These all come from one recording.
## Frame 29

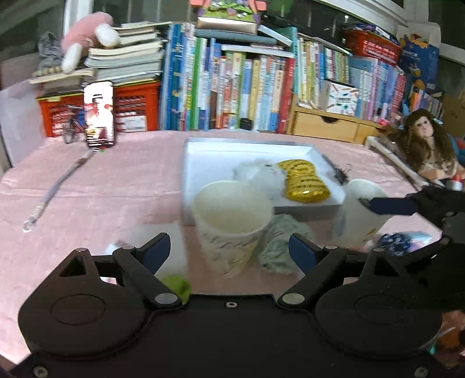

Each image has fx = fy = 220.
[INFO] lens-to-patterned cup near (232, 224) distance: 9 inches
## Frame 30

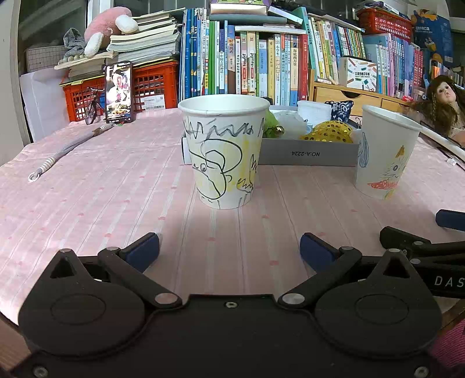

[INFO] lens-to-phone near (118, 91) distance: 18 inches
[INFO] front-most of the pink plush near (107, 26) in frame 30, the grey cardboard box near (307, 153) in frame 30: The grey cardboard box
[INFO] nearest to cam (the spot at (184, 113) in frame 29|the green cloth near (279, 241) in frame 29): The green cloth near (279, 241) in frame 29
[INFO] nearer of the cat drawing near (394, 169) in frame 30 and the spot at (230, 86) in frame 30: The cat drawing near (394, 169) in frame 30
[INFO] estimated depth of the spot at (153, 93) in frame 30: 20 inches
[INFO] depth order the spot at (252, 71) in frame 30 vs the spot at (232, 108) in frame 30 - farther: The spot at (252, 71) in frame 30
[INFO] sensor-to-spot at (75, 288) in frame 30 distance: 2 inches
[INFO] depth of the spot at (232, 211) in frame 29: 9 inches
